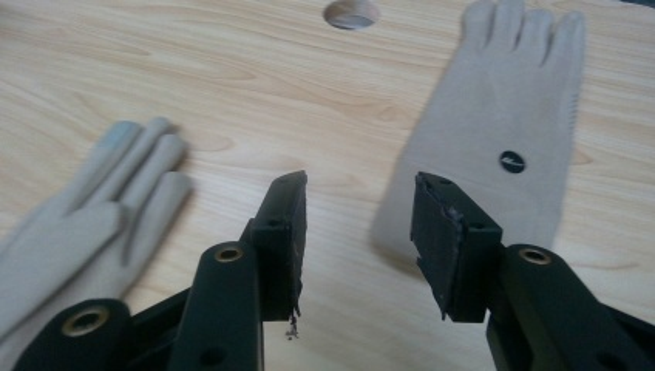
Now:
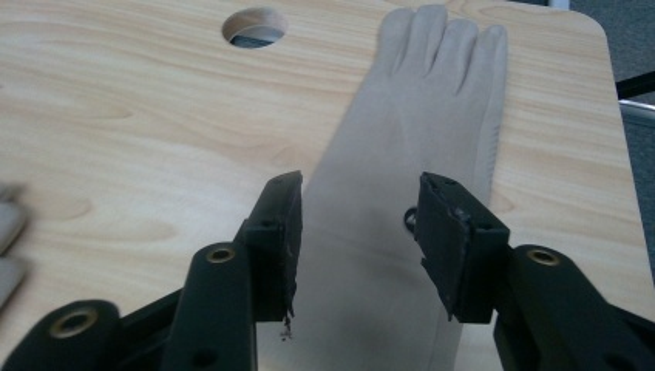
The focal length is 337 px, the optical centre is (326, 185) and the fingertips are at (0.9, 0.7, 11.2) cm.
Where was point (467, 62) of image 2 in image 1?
[548, 41]
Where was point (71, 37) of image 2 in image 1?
[199, 18]
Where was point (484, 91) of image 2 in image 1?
[565, 65]
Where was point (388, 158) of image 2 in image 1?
[482, 114]
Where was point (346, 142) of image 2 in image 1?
[445, 102]
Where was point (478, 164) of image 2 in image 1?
[560, 123]
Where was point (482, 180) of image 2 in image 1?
[564, 135]
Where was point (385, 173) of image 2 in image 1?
[480, 125]
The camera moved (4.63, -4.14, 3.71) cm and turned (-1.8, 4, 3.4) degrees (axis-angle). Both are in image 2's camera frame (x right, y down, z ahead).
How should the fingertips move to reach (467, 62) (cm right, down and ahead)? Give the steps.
In image 1: (548, 41)
Lens distortion: small
Without the rotation = (548, 41) rotated by (1.8, -4, -3.4) degrees = (510, 23)
Parallax in x = 510 − 467 = 43 px
Pixels from centre = 510 − 326 = 184 px
Depth = (focal length × move right − pixels from centre × move ahead) / parallax = (337 × 4.63 − 184 × 3.71) / 43 = (1560.31 − 682.64) / 43 = 877.67 / 43 = 20.4 cm
Right of the camera = (x − centre x) × depth / focal length = (467 − 326) × 20.4 / 337 = 8.5 cm
Down from the camera = (y − centre y) × depth / focal length = (62 − 185) × 20.4 / 337 = -7.4 cm
From the fingertips = (right, down, depth) − fingertips = (8.5, -7.4, 20.4) − (0.9, 0.7, 11.2) = (7.6, -8.1, 9.2) cm
Would closing now pinch that exact spot? no
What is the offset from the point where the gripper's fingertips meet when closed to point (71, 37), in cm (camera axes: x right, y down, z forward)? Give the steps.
In image 1: (199, 18)
Lens distortion: small
Without the rotation = (199, 18) rotated by (1.8, -4, -3.4) degrees = (158, 8)
Parallax in x = 158 − 71 = 87 px
Pixels from centre = 158 − 326 = -168 px
Depth = (focal length × move right − pixels from centre × move ahead) / parallax = (337 × 4.63 − (-168) × 3.71) / 87 = (1560.31 − (-623.28)) / 87 = 2183.59 / 87 = 25.1 cm
Right of the camera ≈ -19.2 cm
Down from the camera ≈ -11.1 cm
From the fingertips = (right, down, depth) − fingertips = (-19.2, -11.1, 25.1) − (0.9, 0.7, 11.2) = (-20.1, -11.8, 13.9) cm
Would closing now pinch that exact spot? no
